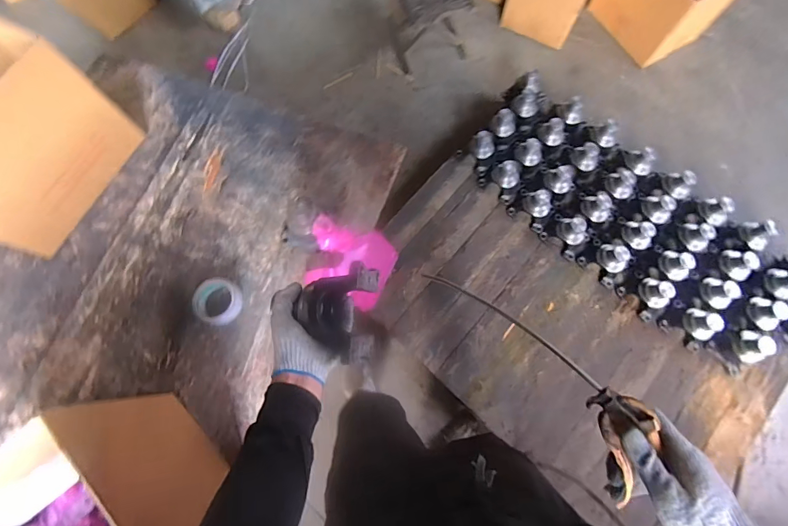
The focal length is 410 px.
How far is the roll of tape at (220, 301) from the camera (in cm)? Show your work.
Opposite edges: (191, 301), (243, 301)
Physical size ≈ 12.1 cm
Apparent size = 243 - 191 = 52 px
Distance = focal length × physical size / apparent size = 410 × 12.1 / 52 = 95.4 cm
